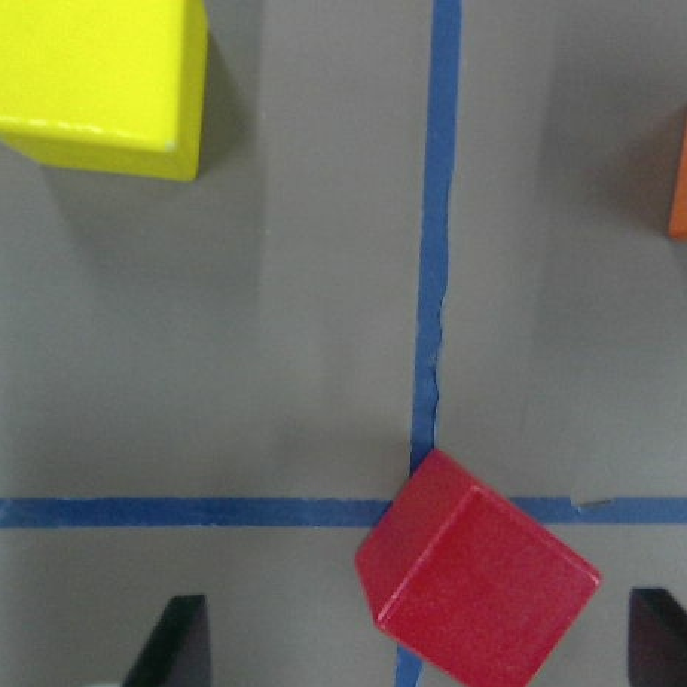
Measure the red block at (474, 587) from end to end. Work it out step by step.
Real size: about 7.1 cm
Opposite edges: (382, 519), (554, 646)
Size in the image = sqrt((554 - 382)^2 + (646 - 519)^2) = 214 px
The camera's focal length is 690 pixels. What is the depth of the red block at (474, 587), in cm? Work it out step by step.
Depth = focal length * real size / size in the image = 690 * 7.1 / 214 = 22.9 cm
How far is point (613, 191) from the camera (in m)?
0.26
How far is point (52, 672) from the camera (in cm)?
24.5
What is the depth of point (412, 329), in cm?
25.1
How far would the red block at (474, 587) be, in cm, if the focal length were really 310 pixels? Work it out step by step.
Depth = focal length * real size / size in the image = 310 * 7.1 / 214 = 10.3 cm
